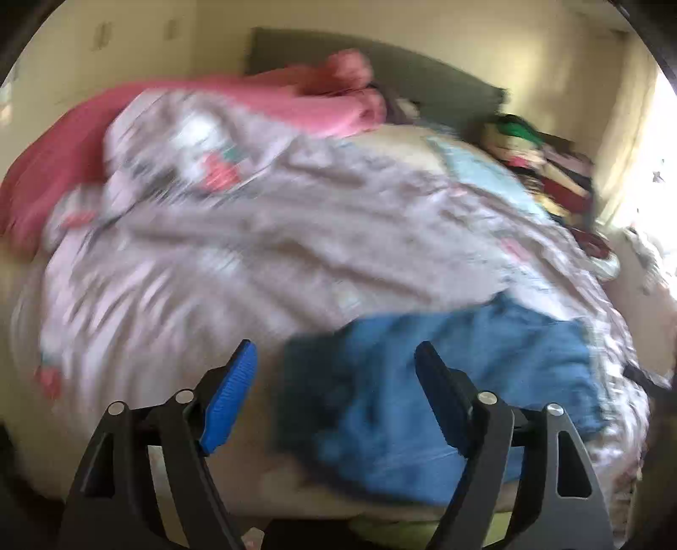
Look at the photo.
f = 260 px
Can you tell how far the pink blanket seen at (296, 97) is from the camera? Answer: 64 cm
Can you tell how far the blue denim pants seen at (515, 359) is from the camera? Answer: 24 cm
Can you tell how far point (521, 153) is from the camera? Answer: 128 cm
Can you tell how far point (261, 312) is from the camera? Answer: 22 cm
Can you tell how far point (208, 177) is from the camera? Answer: 32 cm
